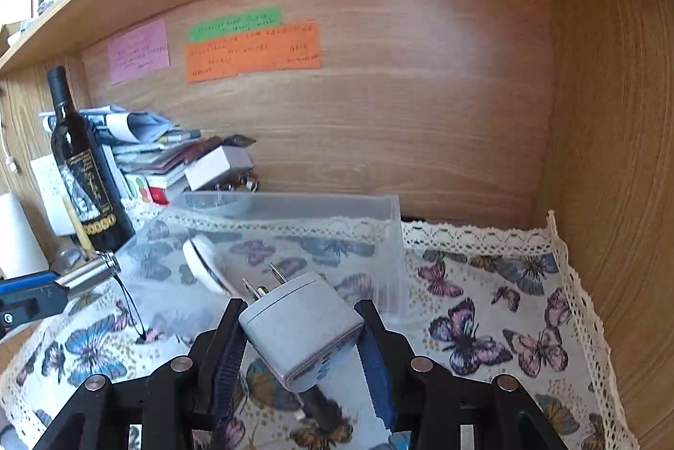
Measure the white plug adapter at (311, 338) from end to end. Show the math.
Real size ≈ 3.6 cm
Edge pixels: (271, 290), (333, 365)
Size in the image = √((333 - 271)² + (365 - 290)²) = 97 px
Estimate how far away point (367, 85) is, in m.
0.336
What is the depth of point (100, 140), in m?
0.338
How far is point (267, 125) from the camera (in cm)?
40.6
